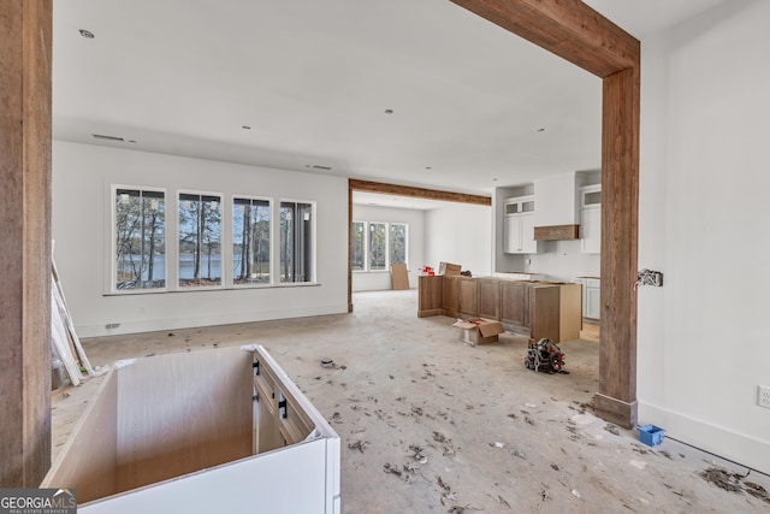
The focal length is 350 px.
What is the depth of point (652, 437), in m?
2.344
